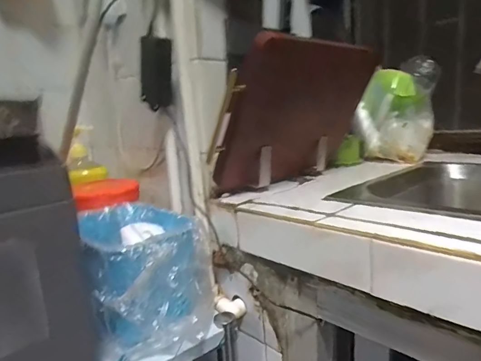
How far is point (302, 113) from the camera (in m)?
0.607
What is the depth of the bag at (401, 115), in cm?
83.3
